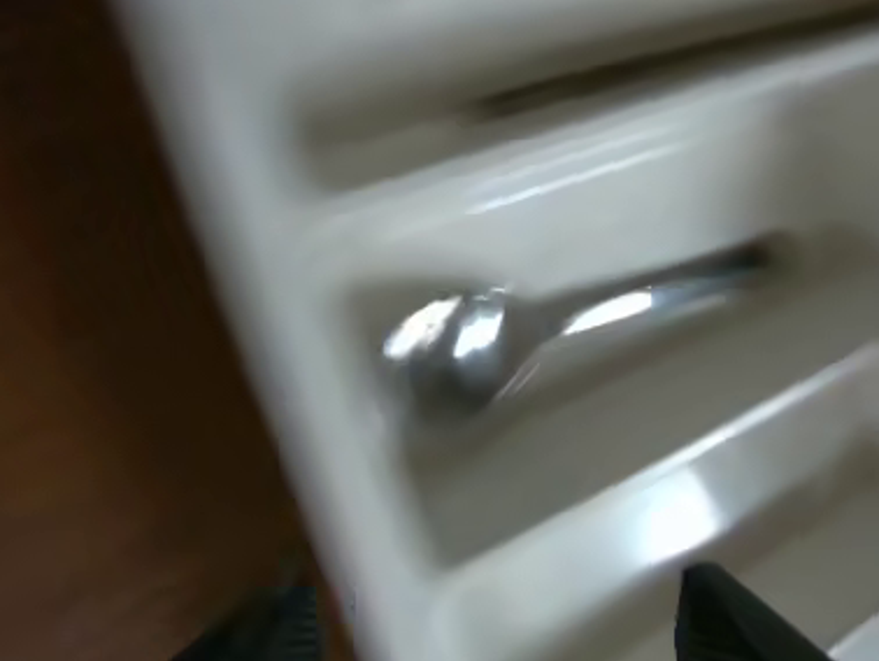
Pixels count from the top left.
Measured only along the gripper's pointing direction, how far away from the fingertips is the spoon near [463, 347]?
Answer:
15cm
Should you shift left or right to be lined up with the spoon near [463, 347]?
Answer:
left
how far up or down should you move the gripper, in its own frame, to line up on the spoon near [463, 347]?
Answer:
4cm down
